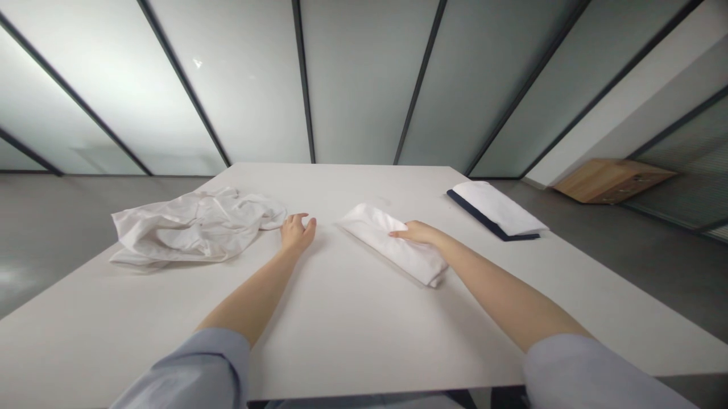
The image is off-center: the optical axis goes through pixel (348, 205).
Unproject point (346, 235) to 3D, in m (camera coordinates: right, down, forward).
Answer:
(-0.006, 0.110, 0.481)

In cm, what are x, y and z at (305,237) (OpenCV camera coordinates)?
(-10.1, 9.8, 41.2)

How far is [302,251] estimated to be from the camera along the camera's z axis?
40.8 centimetres

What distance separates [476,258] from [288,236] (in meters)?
0.387

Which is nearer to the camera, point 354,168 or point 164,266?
point 164,266

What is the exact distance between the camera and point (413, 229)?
17.08 inches

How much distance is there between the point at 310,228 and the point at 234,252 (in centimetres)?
19.4

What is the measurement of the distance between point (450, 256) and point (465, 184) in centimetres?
45.4

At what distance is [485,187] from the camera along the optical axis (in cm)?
62.6

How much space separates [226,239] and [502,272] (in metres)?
0.570

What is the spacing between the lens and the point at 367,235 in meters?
0.463

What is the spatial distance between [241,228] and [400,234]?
417mm

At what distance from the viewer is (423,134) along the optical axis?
194.6 centimetres

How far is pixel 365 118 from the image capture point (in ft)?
5.765

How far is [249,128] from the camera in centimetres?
179.6

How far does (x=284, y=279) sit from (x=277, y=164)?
0.726 m

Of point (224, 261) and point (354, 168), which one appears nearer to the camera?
point (224, 261)

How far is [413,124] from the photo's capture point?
1855 mm

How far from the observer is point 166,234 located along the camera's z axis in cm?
38.9

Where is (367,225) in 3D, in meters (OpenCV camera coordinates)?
(0.053, 0.073, 0.482)
